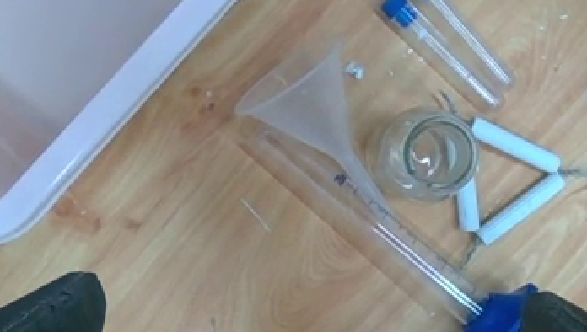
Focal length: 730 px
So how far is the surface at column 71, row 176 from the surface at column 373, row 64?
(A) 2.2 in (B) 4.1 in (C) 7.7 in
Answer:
(C) 7.7 in
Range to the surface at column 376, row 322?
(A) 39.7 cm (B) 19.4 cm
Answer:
(A) 39.7 cm
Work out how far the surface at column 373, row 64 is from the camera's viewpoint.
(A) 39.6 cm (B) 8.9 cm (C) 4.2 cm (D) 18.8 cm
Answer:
(A) 39.6 cm
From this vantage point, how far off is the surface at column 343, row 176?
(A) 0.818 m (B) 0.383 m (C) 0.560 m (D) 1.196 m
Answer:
(B) 0.383 m
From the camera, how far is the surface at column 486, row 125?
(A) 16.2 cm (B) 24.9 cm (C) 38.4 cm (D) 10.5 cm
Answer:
(C) 38.4 cm
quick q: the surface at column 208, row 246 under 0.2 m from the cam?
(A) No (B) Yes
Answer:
(A) No
